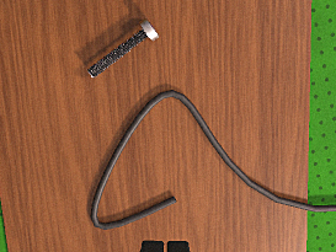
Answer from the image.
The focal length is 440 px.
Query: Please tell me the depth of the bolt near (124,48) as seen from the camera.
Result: 28.0 cm
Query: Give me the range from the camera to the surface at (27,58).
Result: 28.8 cm
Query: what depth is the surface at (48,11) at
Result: 28.1 cm
